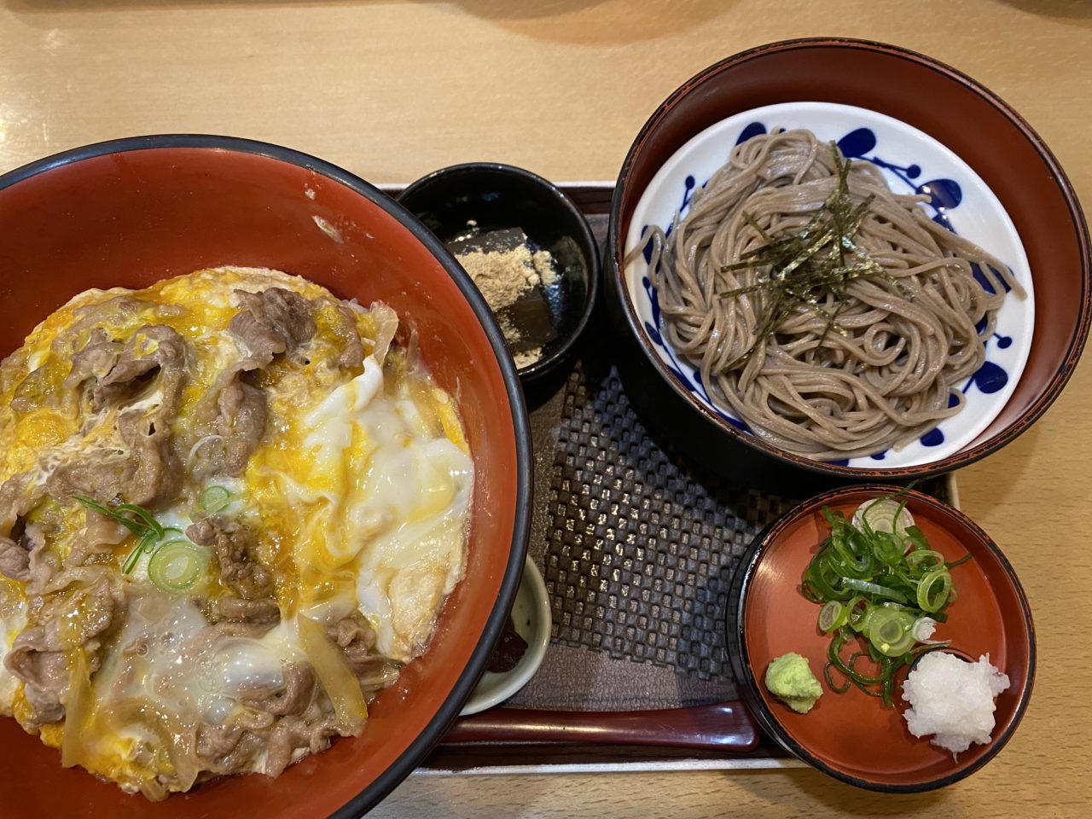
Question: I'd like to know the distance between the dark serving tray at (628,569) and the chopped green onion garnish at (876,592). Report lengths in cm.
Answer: ~9.2 cm

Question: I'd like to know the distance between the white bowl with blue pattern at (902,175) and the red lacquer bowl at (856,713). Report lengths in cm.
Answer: ~23.7 cm

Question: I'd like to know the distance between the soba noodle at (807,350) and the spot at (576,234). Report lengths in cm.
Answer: ~11.2 cm

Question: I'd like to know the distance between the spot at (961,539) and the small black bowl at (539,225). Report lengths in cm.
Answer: ~21.6 cm

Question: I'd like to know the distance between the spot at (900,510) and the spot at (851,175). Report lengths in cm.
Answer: ~16.3 cm

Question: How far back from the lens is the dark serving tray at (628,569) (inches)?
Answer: ~13.2 in

